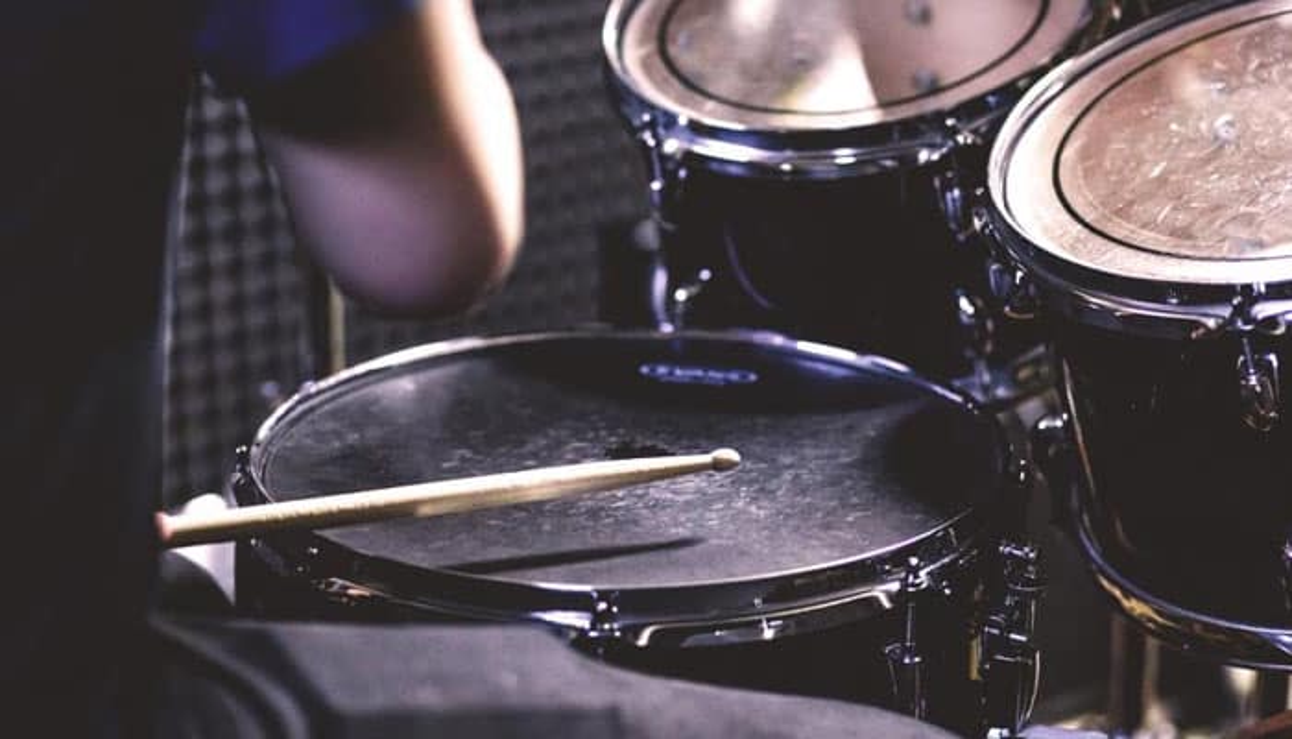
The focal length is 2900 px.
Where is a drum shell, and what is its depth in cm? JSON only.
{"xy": [702, 664], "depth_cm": 132.8}
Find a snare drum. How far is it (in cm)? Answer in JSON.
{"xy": [678, 555], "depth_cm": 136.5}
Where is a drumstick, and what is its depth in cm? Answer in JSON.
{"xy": [434, 499], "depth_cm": 134.2}
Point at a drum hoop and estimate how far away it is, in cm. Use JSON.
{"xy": [626, 603], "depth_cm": 130.9}
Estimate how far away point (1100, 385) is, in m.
1.532
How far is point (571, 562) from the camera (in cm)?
135.2
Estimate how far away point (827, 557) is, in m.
1.359
